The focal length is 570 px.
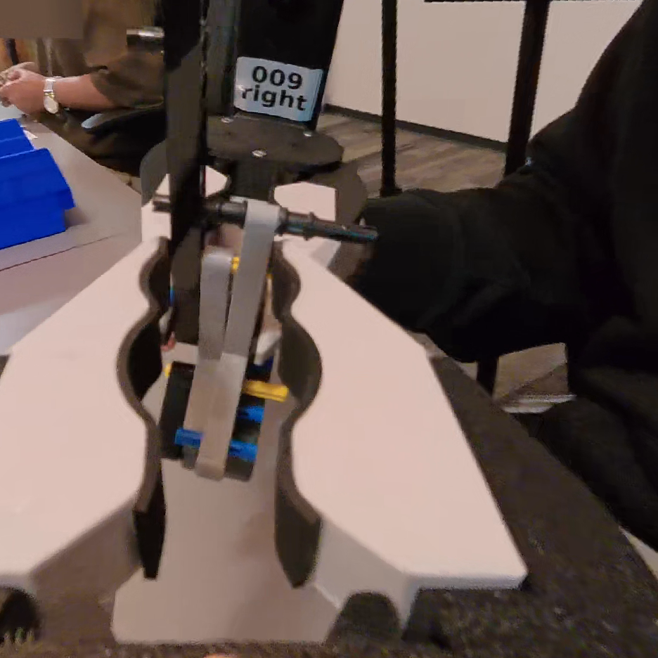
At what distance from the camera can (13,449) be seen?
0.072m

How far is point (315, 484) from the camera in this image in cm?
7.6

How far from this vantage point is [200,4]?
0.339 ft

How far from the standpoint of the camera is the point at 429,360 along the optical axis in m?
0.101

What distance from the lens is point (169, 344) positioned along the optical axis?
16.3 centimetres

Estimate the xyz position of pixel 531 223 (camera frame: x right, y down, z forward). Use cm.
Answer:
(13.2, -7.4, 41.7)

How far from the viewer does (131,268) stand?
0.374 ft

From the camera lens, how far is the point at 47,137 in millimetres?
1022

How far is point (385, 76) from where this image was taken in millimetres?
940

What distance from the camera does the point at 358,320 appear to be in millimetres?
108

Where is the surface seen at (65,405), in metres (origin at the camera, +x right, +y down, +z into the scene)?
(-0.040, 0.011, 0.080)
